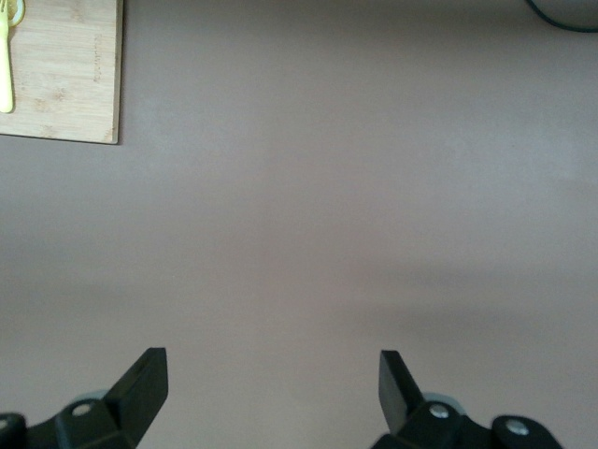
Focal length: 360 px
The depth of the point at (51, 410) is 61.4 centimetres.
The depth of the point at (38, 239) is 58.0 centimetres.
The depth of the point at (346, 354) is 60.4 centimetres.
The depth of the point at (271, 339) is 60.0 centimetres.
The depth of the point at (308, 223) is 57.8 centimetres.
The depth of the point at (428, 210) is 57.6 centimetres.
